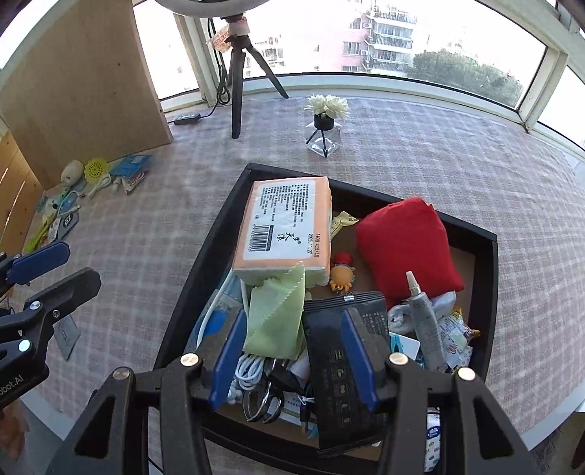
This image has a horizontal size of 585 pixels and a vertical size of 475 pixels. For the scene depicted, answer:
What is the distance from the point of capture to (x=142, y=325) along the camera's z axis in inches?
10.70

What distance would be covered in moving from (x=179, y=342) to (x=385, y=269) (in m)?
0.244

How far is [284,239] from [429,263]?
0.522ft

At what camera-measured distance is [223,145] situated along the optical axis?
1.338 ft

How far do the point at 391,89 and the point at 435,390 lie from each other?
1.968 ft

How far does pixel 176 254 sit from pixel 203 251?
0.081 m

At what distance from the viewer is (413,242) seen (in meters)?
0.241

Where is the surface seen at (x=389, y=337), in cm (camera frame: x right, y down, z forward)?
(8.6, 8.8, 19.0)

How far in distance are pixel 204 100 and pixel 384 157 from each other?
42.3 centimetres

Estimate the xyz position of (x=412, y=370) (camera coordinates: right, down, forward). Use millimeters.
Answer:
(41, 44, 65)

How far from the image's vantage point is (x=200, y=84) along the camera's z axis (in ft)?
1.433

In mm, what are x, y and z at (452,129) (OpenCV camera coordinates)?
(348, -242, 405)

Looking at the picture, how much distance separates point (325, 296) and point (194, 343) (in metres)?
0.159

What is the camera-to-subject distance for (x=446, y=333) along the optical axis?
0.714 feet

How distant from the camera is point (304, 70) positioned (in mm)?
483

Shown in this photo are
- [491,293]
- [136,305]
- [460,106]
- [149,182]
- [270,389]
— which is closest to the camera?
[270,389]

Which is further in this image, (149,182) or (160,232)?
(149,182)

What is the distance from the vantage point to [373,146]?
0.382m

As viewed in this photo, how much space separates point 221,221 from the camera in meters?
0.280

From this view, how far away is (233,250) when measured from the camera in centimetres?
30.4

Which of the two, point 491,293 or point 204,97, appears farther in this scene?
point 204,97

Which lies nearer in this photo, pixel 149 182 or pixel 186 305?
pixel 186 305

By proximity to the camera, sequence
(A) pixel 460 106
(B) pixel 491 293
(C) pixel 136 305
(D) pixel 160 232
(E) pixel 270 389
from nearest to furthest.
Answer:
(E) pixel 270 389 → (B) pixel 491 293 → (C) pixel 136 305 → (D) pixel 160 232 → (A) pixel 460 106
